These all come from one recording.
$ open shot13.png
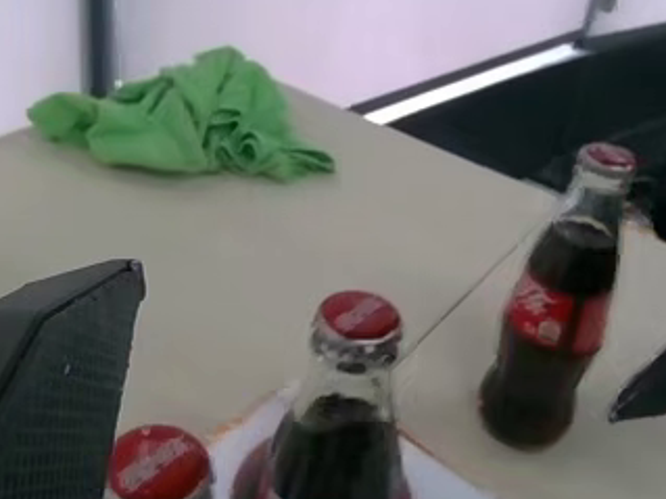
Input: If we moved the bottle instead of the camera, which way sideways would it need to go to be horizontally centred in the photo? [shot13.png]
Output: left
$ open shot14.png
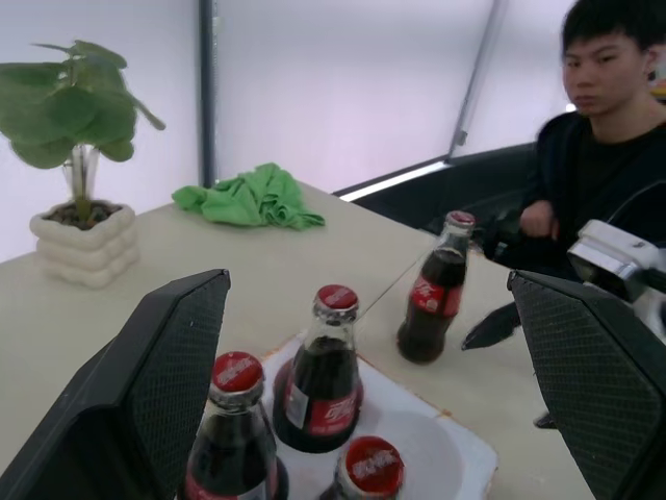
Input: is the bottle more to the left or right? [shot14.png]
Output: right
